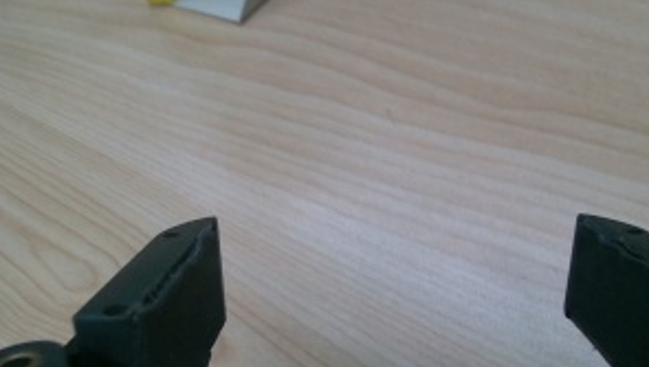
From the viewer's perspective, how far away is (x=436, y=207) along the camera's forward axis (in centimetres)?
15.3

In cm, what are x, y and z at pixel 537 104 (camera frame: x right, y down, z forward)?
(7.9, -2.9, 17.4)

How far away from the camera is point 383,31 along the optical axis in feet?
0.69

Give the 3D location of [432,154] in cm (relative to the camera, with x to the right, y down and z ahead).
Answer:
(3.8, -1.0, 16.6)

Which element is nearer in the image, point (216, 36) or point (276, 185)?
point (276, 185)

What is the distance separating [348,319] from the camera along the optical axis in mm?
134

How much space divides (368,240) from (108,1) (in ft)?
0.64

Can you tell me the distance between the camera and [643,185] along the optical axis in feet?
0.48

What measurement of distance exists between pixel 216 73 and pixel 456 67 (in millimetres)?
100

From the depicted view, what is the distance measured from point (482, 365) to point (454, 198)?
2.13 inches

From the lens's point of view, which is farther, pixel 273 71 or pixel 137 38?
pixel 137 38

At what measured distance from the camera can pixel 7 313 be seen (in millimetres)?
151

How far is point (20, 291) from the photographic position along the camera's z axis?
155 mm

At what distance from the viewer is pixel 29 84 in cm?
22.0

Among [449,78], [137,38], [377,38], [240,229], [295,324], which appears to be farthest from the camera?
[137,38]

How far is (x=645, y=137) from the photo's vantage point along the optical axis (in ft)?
0.52

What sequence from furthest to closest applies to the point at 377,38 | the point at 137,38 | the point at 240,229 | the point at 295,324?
the point at 137,38 → the point at 377,38 → the point at 240,229 → the point at 295,324

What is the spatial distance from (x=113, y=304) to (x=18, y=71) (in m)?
0.20

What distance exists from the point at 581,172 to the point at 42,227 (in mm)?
184

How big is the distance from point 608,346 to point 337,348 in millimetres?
70

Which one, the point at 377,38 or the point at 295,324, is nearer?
the point at 295,324

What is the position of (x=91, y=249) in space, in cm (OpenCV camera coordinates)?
(-7.7, 2.2, 16.1)

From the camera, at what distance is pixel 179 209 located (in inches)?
6.56
